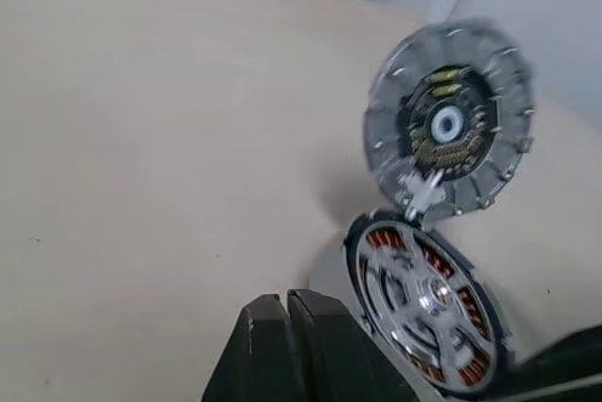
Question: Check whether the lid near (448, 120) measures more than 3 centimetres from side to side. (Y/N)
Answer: Y

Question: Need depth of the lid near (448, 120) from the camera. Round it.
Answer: roughly 8 inches

